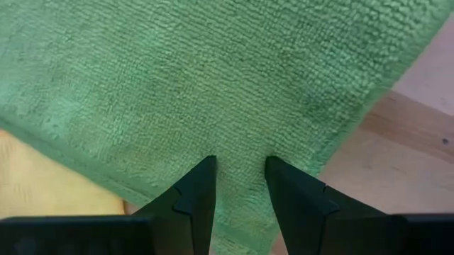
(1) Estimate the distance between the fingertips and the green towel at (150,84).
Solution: 6.0 cm.
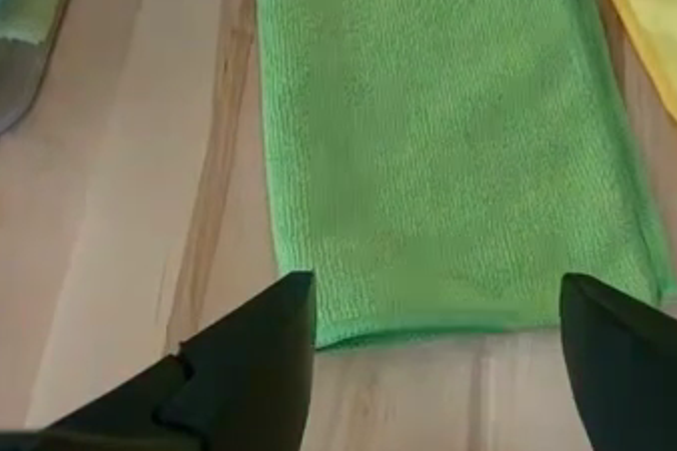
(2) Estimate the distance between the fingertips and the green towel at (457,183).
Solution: 15.9 cm.
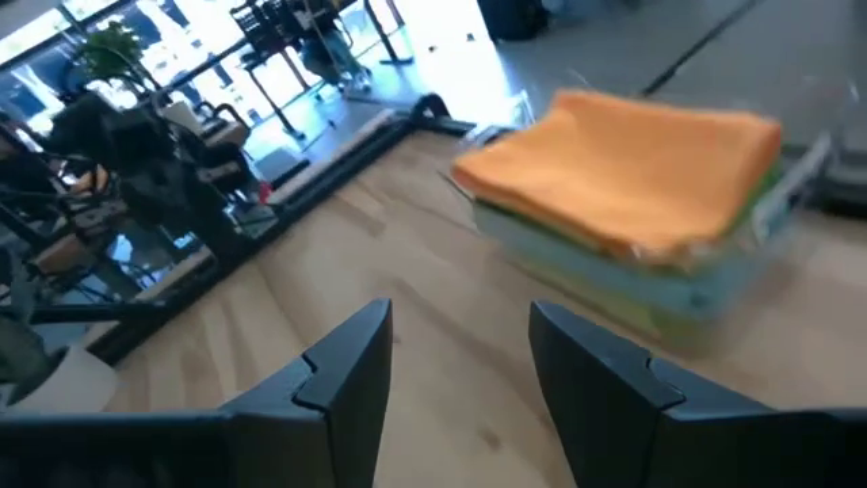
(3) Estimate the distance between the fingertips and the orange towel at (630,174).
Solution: 27.1 cm.
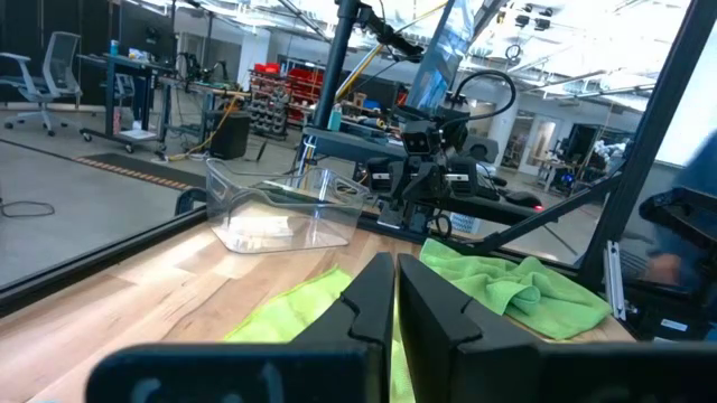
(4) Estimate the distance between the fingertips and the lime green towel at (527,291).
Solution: 42.4 cm.
